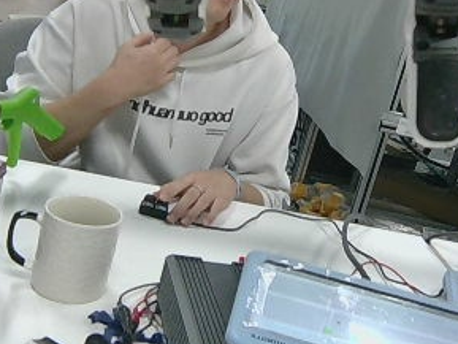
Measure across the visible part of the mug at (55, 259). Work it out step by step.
True span ~ 11.3 cm
Opposite edges: (47, 296), (72, 195)
Span in pixels = sqrt((72 - 47)**2 + (296 - 195)**2) = 104 px
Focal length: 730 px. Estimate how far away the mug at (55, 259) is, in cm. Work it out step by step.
Distance from the camera = focal length * true span / span in pixels = 730 * 11.3 / 104 = 79.3 cm
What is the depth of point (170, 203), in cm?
101.9
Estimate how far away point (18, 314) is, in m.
0.719
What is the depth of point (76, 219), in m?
0.818
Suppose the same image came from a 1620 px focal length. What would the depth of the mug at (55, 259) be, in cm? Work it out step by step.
Distance from the camera = focal length * true span / span in pixels = 1620 * 11.3 / 104 = 176.0 cm
